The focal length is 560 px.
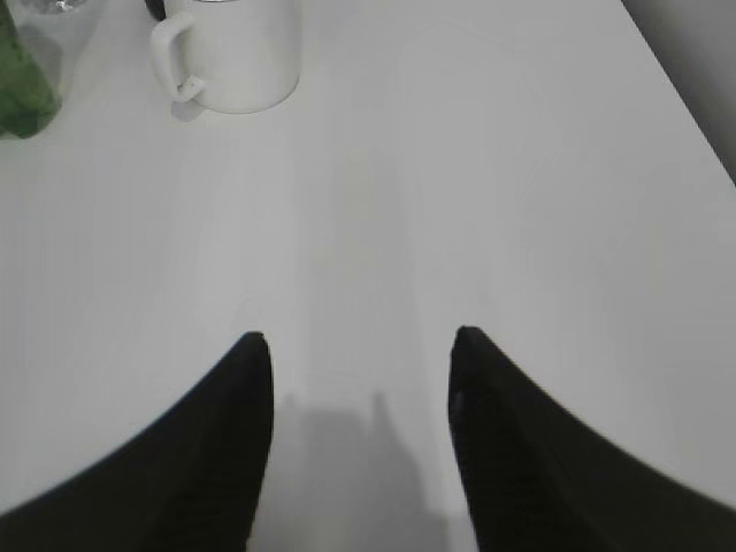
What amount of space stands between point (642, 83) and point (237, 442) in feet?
1.35

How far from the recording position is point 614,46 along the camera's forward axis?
0.43m

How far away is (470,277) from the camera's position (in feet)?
1.03

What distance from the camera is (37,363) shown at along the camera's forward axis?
281mm

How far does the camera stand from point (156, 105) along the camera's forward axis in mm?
396

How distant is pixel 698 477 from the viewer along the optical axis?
0.26 m

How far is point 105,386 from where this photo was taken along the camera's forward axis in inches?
10.84

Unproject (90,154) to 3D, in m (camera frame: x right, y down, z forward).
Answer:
(-0.180, -0.065, 0.366)

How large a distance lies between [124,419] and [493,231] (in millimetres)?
219

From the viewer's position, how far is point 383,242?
12.86 inches

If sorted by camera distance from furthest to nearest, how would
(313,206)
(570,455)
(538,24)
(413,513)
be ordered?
(538,24)
(313,206)
(413,513)
(570,455)

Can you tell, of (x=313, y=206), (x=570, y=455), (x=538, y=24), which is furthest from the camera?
(x=538, y=24)

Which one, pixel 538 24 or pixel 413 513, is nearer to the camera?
pixel 413 513

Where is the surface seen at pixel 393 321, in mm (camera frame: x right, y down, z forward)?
(12, 35, 298)

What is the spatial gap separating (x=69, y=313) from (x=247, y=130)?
15.8 centimetres

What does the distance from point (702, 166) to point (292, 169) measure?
0.26m

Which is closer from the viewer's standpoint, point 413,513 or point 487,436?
point 487,436

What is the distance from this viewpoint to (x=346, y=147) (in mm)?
369

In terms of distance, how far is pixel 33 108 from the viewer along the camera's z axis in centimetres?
37.6

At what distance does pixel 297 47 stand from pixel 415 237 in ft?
0.57

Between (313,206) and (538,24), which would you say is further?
(538,24)

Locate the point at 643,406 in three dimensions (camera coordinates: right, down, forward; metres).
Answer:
(0.132, 0.074, 0.276)

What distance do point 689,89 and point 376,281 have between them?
32.5 centimetres
